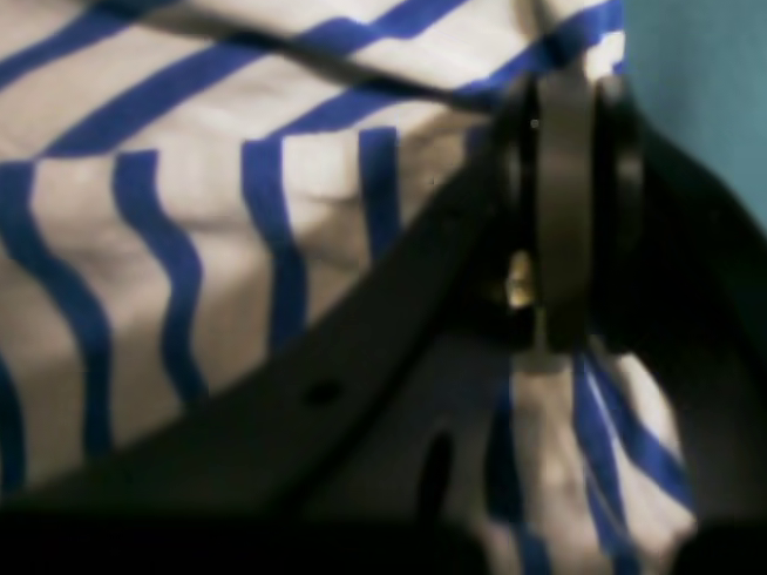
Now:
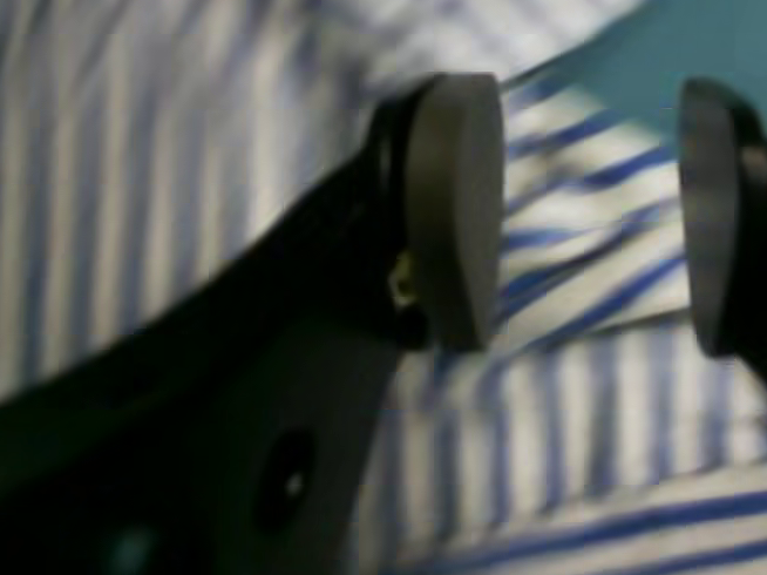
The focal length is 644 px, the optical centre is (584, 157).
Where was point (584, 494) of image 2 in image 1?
out of view
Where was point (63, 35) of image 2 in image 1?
out of view
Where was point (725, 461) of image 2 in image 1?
out of view
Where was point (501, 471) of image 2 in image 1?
out of view
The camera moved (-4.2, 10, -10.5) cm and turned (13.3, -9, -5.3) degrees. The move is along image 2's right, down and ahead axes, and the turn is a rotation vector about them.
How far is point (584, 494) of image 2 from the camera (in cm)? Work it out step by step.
Match in image 1: out of view, so can't triangulate
Depth: about 19.9 cm
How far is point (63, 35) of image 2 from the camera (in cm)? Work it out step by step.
Match in image 1: out of view, so can't triangulate
Depth: about 22.5 cm
